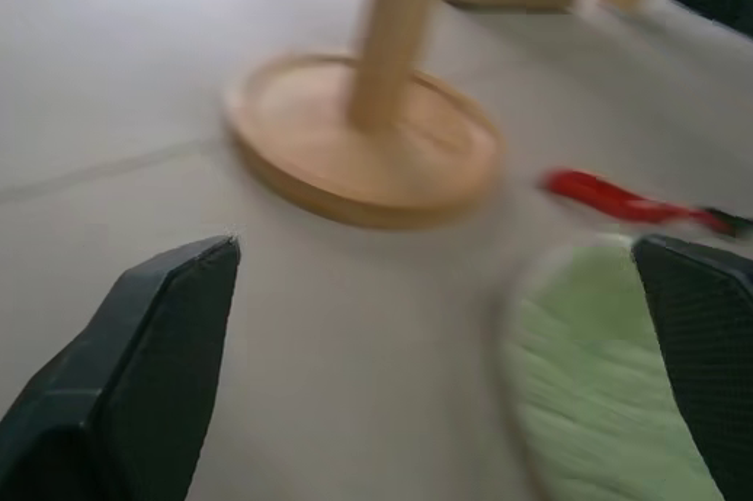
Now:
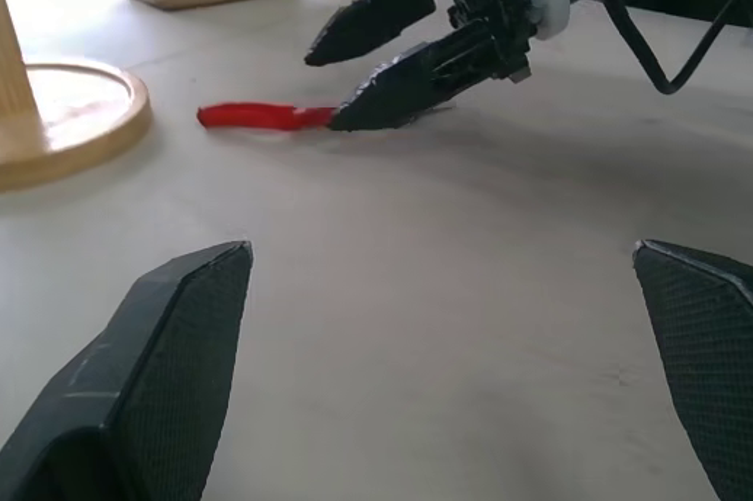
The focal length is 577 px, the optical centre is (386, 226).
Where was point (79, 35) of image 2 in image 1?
hidden
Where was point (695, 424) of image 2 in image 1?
on the gripper
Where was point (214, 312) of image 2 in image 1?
on the gripper
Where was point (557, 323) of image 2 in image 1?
out of view
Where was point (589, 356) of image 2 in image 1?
out of view
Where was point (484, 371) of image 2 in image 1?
out of view
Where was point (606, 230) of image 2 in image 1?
out of view
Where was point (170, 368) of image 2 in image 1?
on the gripper
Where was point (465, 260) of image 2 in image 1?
out of view
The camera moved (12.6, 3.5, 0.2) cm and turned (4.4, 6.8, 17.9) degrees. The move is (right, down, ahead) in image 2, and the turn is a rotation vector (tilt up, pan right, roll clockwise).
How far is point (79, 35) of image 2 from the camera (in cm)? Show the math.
In image 1: hidden, so can't triangulate
Depth by eye ≈ 39.2 cm
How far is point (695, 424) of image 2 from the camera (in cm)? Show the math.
In image 1: it moves with the camera, so can't triangulate
Depth by eye ≈ 8.2 cm
